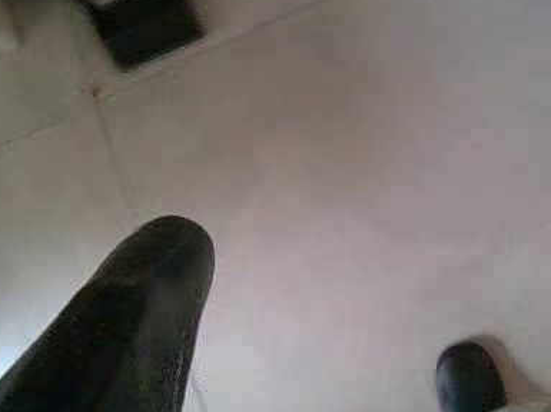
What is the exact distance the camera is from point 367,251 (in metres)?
0.667

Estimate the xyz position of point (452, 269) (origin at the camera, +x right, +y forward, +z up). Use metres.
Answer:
(0.203, 0.645, -0.072)

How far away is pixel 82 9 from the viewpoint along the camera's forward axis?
2.511 feet

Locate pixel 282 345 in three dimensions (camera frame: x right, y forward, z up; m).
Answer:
(0.009, 0.681, -0.163)

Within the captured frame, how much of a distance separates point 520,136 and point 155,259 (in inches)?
24.84

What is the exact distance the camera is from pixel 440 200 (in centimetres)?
65.2

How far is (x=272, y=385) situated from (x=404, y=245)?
226 millimetres

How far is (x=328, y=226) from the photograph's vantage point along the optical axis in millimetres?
679

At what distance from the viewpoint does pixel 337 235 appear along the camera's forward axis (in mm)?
676

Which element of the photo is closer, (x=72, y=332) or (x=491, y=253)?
(x=72, y=332)

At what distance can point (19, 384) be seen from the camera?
64mm

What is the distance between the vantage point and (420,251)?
0.654m

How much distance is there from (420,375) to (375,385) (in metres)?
0.052

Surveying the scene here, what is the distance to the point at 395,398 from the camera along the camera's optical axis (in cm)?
64.6

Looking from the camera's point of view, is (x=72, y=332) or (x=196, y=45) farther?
(x=196, y=45)

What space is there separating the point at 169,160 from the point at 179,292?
0.648m

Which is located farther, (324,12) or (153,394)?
(324,12)

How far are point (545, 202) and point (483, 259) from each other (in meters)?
0.096

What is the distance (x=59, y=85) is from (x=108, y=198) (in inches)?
6.19

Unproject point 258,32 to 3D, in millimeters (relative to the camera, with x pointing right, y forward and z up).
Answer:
(-19, 713, 209)

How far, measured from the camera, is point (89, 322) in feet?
0.232
